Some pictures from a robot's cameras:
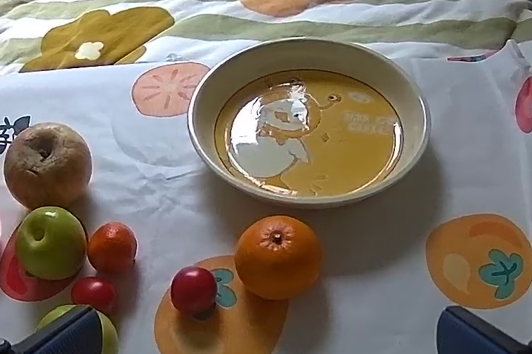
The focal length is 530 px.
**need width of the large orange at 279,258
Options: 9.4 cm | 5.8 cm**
5.8 cm

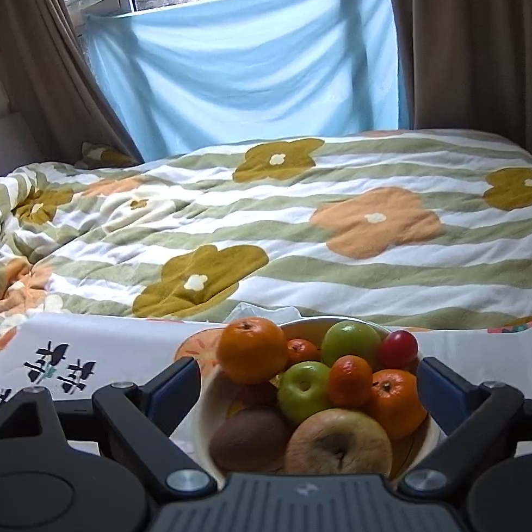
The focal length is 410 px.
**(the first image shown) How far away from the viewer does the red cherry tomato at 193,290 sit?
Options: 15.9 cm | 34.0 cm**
34.0 cm

